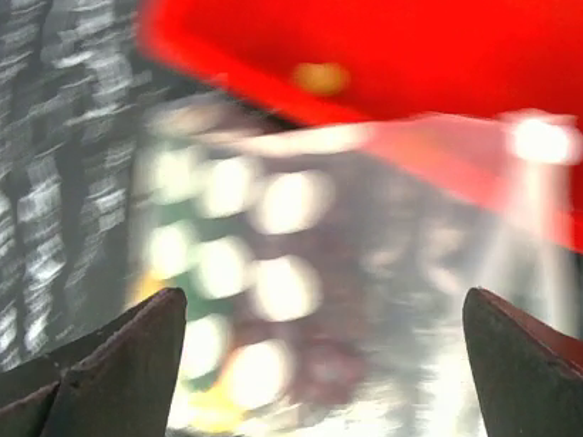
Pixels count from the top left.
- d(the spot at pixel (x=322, y=174), the spot at pixel (x=7, y=116)) (centimetres): 34.1
- d(the spot at pixel (x=424, y=259), the spot at pixel (x=323, y=41)) (centimetres): 16.0
- d(the spot at pixel (x=405, y=26), the spot at pixel (x=452, y=44)) (centimetres): 3.3
- camera range to the spot at pixel (x=424, y=259) (centimetres): 35.3
- depth of the spot at pixel (x=199, y=211) (centimetres): 28.7
